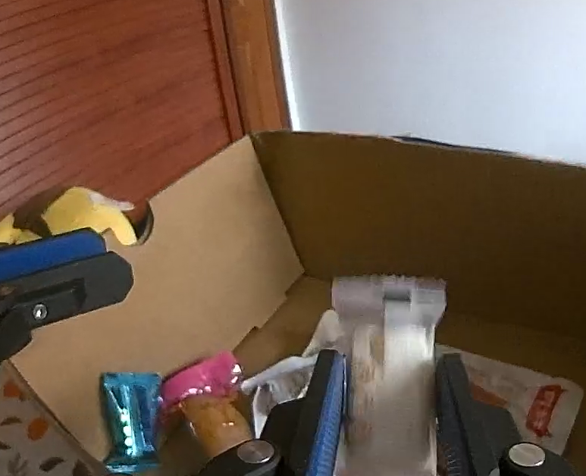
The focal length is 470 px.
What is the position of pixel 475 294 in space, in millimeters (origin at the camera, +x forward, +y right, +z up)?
(296, 122, -38)

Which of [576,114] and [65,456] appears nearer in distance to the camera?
[65,456]

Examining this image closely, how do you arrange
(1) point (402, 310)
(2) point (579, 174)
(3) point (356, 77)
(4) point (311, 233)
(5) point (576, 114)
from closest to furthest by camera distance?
1. (1) point (402, 310)
2. (2) point (579, 174)
3. (4) point (311, 233)
4. (5) point (576, 114)
5. (3) point (356, 77)

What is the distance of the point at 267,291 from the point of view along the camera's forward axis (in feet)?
1.147

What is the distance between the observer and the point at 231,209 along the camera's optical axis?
0.324 meters

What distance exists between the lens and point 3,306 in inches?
4.82

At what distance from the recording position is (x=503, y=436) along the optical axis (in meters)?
0.080

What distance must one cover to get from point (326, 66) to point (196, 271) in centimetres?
197.2

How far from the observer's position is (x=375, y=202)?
0.306 metres

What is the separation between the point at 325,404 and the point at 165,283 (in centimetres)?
20.5

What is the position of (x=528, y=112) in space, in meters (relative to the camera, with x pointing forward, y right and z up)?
(1.661, 0.925, 0.516)

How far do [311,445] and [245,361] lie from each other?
0.788ft

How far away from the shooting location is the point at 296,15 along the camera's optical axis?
2020 mm

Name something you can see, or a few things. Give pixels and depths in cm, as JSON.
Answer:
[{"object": "red label", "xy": [540, 401], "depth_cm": 22.1}, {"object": "translucent white snack packet", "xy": [393, 349], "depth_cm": 11.7}, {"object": "open cardboard box", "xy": [476, 212], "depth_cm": 26.5}, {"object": "pink-ended wafer snack", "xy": [211, 401], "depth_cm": 24.8}, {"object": "blue foil candy", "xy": [130, 416], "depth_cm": 24.2}]

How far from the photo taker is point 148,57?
36.46 inches

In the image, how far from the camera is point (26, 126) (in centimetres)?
73.2

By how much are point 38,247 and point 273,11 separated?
82.49 inches

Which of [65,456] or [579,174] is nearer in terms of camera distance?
[579,174]
